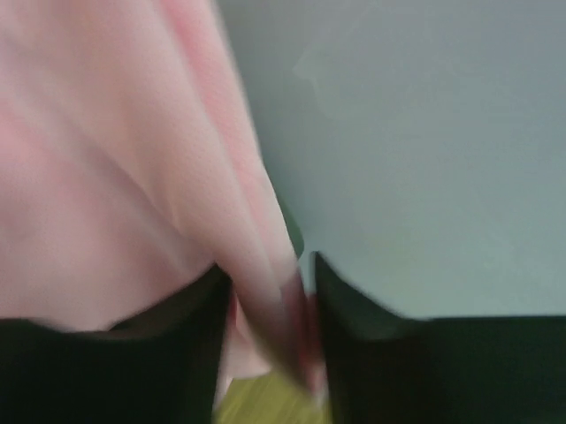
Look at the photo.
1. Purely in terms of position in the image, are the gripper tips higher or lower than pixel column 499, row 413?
higher
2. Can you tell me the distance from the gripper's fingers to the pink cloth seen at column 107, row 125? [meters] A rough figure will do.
0.09 metres
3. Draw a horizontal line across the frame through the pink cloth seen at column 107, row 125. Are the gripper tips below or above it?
below
